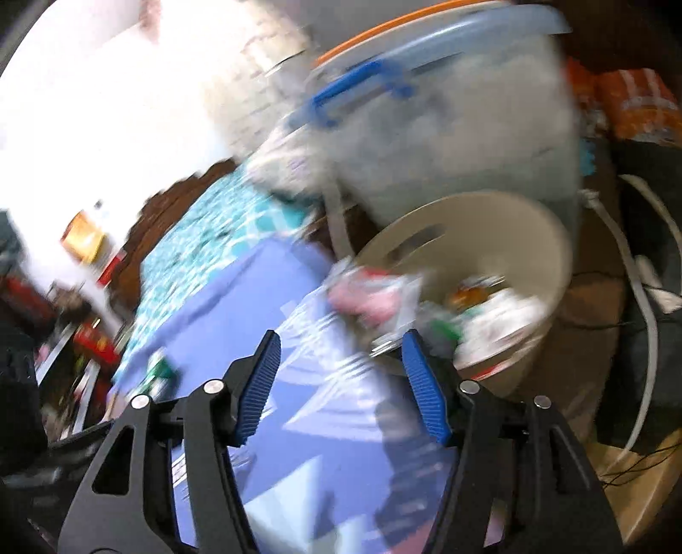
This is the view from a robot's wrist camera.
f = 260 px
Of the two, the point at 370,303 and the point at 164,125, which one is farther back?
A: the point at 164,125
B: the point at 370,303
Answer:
A
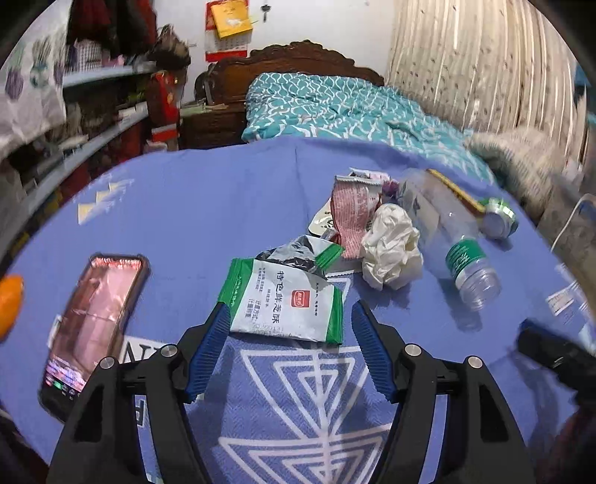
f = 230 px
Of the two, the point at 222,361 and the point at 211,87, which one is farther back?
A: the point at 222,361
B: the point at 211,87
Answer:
B
